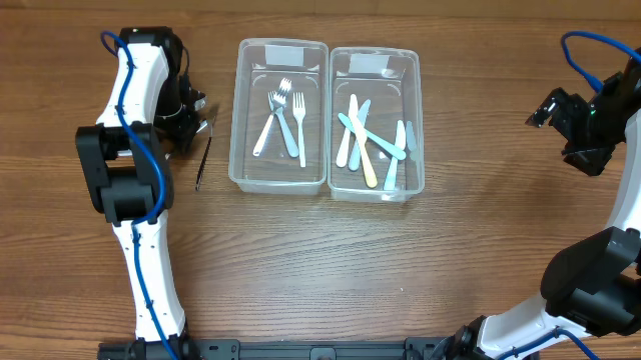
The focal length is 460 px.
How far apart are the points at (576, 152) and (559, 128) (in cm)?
5.0
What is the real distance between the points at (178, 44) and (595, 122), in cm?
69.0
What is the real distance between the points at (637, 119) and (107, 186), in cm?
64.5
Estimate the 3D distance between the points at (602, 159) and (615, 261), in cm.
31.8
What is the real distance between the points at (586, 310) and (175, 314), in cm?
53.9
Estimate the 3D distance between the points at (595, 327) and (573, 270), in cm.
8.6
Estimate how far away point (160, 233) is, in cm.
63.5
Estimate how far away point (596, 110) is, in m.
0.653
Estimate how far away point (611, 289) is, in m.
0.478
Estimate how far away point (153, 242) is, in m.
0.621
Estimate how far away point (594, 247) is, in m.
0.457
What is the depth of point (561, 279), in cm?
49.3
